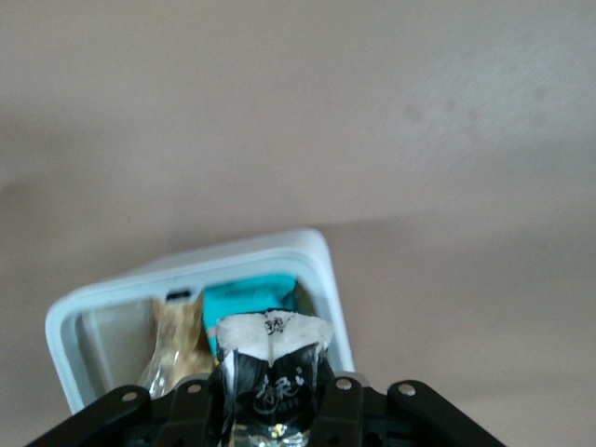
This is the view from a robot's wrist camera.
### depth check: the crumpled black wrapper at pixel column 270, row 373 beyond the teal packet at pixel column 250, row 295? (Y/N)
N

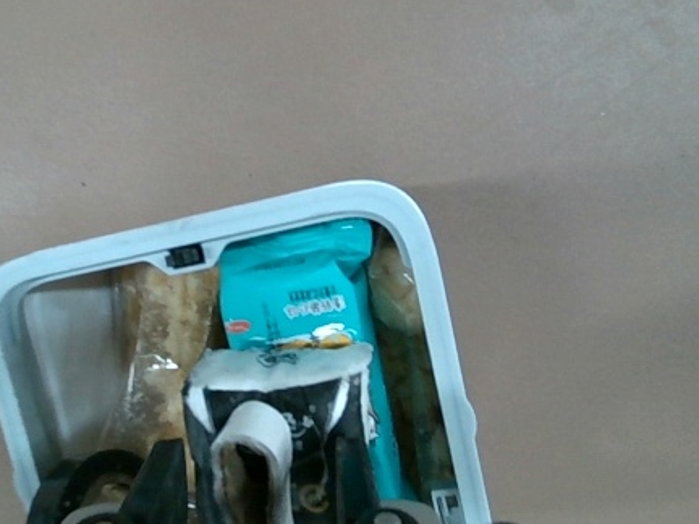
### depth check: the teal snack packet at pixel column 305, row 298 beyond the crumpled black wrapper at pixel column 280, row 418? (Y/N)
Y

